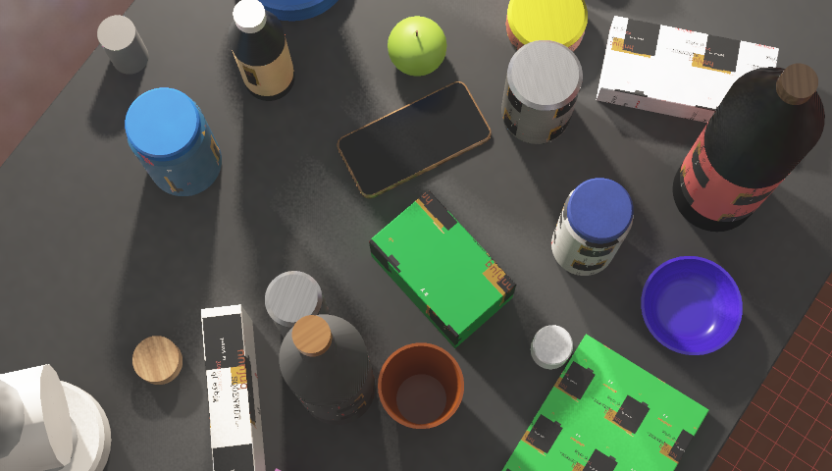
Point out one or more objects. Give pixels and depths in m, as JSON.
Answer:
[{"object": "box", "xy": [674, 68], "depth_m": 1.316}, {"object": "jar", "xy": [173, 141], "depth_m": 1.205}]

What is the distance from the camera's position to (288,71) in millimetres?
1314

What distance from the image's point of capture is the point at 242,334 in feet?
3.944

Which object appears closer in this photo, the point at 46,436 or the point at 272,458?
the point at 46,436

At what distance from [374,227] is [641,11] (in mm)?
376

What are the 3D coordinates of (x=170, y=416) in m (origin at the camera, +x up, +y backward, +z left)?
(-0.181, -1.266, 0.246)

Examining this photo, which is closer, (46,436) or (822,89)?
(46,436)

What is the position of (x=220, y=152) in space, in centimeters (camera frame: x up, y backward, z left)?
(8.7, -132.1, 20.4)

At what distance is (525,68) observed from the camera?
1.240 m

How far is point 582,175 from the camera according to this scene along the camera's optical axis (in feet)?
4.352

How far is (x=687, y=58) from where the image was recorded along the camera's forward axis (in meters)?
1.319

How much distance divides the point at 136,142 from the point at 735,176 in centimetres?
55.8

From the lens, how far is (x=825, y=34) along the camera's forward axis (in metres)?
1.364

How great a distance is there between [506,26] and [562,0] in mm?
65

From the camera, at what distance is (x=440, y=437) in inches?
49.57

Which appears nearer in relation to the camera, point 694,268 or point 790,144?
point 790,144

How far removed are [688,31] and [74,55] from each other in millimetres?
813

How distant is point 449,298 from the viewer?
1227 mm
